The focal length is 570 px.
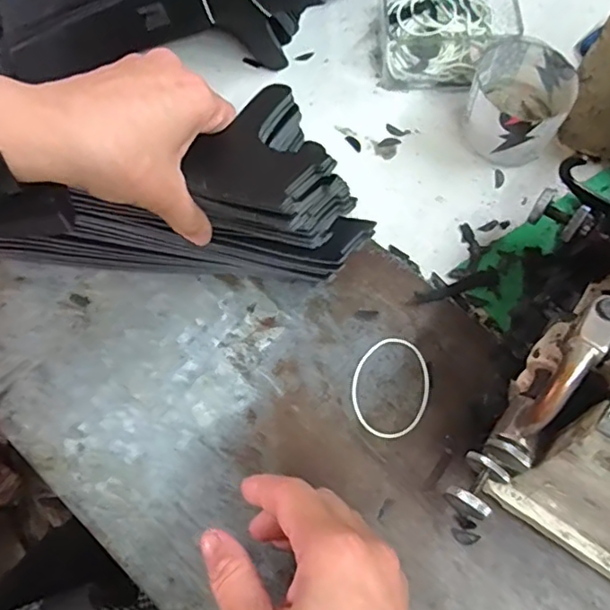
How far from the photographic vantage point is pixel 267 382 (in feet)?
1.178

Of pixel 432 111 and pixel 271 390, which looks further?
pixel 432 111

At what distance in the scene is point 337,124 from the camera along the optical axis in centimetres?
43.9

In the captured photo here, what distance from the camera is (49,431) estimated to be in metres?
0.350

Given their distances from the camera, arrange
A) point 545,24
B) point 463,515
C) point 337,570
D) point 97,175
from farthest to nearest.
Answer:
point 545,24 → point 463,515 → point 97,175 → point 337,570

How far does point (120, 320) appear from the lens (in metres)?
0.377

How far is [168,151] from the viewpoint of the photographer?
0.285 metres

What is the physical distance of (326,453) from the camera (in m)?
0.344

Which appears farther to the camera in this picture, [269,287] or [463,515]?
[269,287]

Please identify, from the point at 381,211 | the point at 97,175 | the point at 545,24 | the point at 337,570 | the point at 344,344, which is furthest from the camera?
the point at 545,24

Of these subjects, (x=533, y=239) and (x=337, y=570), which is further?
(x=533, y=239)

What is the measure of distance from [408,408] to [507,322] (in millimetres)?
88

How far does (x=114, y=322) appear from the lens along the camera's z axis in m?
0.377

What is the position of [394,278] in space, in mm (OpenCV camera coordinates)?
(60, -18, 385)

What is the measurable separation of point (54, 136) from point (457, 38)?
32.8 cm

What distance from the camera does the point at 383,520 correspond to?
13.01 inches

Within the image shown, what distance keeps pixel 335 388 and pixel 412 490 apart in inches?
2.92

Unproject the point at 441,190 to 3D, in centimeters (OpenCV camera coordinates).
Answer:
(9.9, -8.2, 41.4)

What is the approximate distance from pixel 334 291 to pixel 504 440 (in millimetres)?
151

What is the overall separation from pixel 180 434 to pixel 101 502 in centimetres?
5.8

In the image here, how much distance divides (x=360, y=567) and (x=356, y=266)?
8.41 inches

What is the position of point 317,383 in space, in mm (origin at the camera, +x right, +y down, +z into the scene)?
(8, 49, 359)

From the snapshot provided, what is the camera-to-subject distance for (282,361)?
0.364 m
